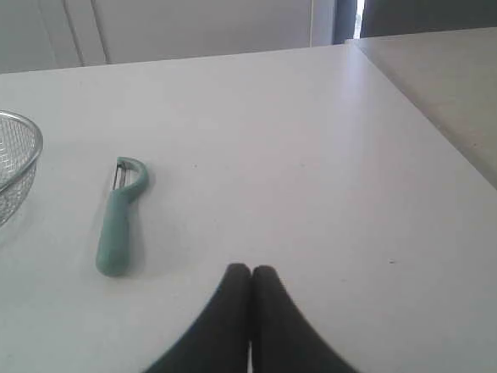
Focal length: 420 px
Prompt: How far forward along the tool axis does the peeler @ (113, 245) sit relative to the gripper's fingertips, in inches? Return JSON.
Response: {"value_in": 7.6}

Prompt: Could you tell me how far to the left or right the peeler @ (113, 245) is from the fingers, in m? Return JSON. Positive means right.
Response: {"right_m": -0.108}

